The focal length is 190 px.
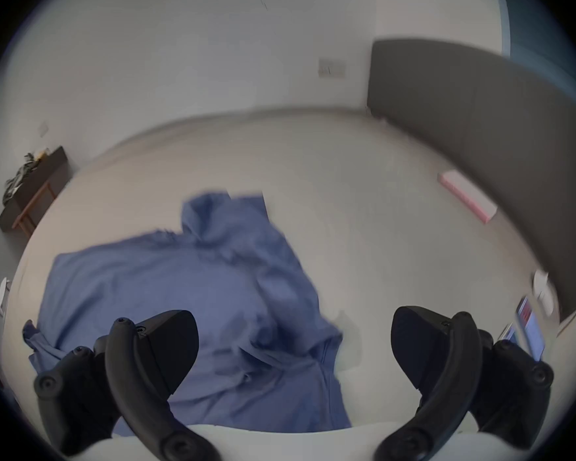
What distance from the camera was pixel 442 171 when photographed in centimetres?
47.4

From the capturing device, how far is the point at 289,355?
0.18 m

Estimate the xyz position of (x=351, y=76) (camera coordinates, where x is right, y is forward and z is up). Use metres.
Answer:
(0.397, 0.863, 0.963)

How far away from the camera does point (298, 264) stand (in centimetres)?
25.3

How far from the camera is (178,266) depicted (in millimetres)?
256

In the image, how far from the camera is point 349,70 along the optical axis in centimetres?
83.2

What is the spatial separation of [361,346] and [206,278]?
0.733 ft

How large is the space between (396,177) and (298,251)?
346 millimetres

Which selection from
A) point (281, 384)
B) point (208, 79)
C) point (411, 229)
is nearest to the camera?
point (281, 384)

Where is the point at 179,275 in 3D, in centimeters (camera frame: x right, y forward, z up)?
(-16.2, 24.6, -6.8)

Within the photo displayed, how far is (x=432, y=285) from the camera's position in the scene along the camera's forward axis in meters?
0.23

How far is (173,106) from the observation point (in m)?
0.79

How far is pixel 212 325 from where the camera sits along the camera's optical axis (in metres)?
0.20

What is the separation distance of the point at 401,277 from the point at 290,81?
112.0 centimetres

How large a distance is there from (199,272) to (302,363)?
0.18 m

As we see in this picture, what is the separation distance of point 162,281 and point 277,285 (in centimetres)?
17.9

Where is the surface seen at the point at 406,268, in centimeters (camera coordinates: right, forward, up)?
(18.5, 25.2, -6.1)

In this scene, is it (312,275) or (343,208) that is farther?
(343,208)

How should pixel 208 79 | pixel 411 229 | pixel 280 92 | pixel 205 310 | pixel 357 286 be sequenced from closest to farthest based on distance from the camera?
pixel 205 310
pixel 357 286
pixel 411 229
pixel 208 79
pixel 280 92

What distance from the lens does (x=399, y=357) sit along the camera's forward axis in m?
0.07

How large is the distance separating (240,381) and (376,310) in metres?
0.19

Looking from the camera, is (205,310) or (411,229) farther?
(411,229)
